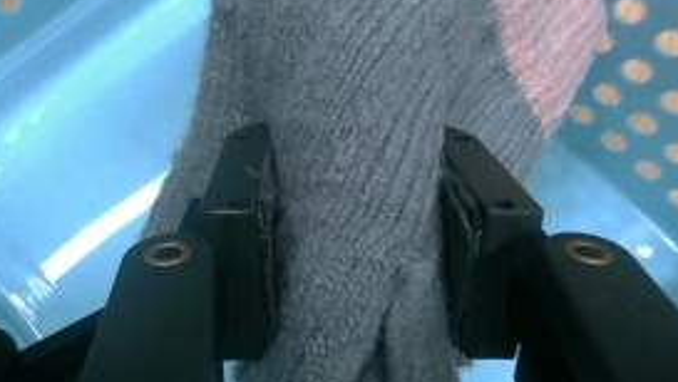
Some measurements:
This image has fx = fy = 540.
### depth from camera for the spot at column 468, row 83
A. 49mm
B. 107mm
B.

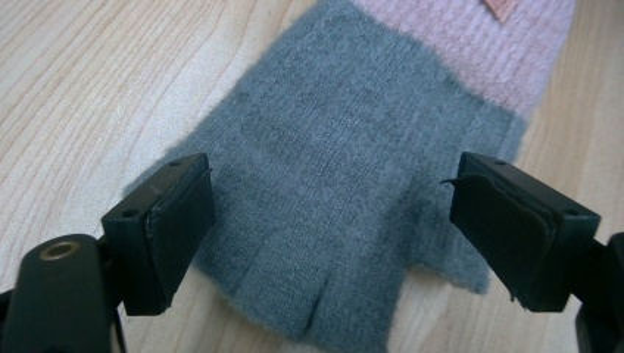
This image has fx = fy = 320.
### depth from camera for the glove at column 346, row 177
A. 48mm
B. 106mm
B.

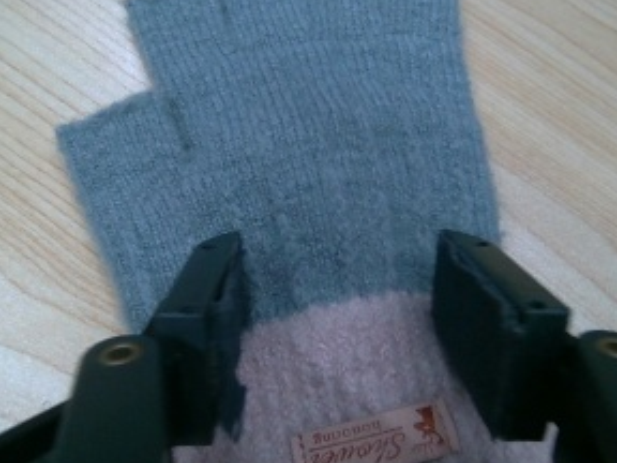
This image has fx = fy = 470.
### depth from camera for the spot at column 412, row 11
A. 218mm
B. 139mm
B.

